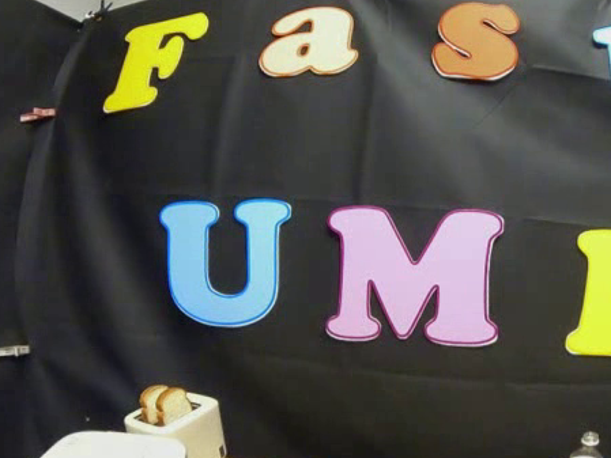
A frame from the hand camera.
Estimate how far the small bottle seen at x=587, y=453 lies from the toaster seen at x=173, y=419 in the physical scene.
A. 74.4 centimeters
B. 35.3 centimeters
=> A. 74.4 centimeters
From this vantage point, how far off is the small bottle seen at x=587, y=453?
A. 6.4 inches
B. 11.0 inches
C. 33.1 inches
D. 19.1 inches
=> D. 19.1 inches
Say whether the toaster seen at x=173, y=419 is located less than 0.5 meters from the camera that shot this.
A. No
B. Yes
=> A. No
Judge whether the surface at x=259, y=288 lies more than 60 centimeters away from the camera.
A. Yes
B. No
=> A. Yes
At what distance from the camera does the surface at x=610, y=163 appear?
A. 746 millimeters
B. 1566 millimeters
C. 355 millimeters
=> A. 746 millimeters
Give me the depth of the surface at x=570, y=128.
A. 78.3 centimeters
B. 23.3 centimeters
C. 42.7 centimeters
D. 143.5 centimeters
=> A. 78.3 centimeters
